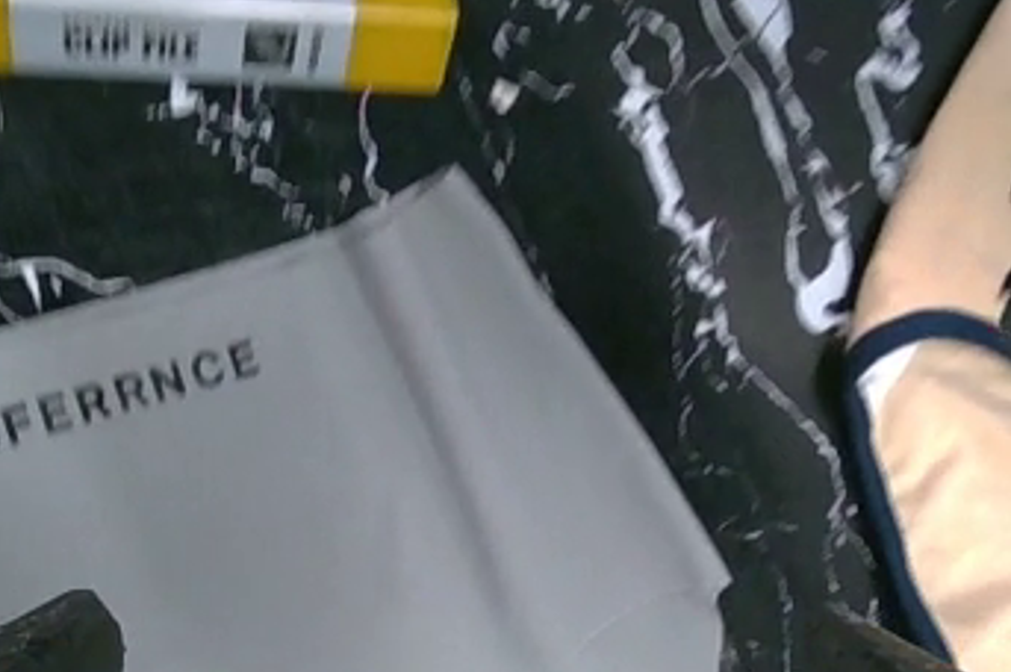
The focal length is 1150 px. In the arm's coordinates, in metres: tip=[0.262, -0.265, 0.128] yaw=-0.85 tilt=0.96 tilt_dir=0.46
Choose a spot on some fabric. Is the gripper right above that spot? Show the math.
Fabric: at (405, 570)
Spot straight below the gripper: (285, 592)
Error right in the picture ≈ 0.029 m
Error up in the picture ≈ 0.005 m
Picture right, in the arm's axes = (cos(yaw), sin(yaw)) = (cos(-0.85), sin(-0.85)) = (0.660, -0.751)
Picture up, in the arm's axes = (-sin(yaw), cos(yaw)) = (0.751, 0.660)
Move = error right × picture right + error up × picture up = 0.029 × (0.660, -0.751) + 0.005 × (0.751, 0.660) = (0.023, -0.018) m
New position = tip + move = (0.262, -0.265) + (0.023, -0.018) = (0.285, -0.283) m
Distance to move = √(0.023² + (-0.018)²) = 0.029 m
Lined up (within 0.02 m)? 0.029 ≥ 0.02, so no
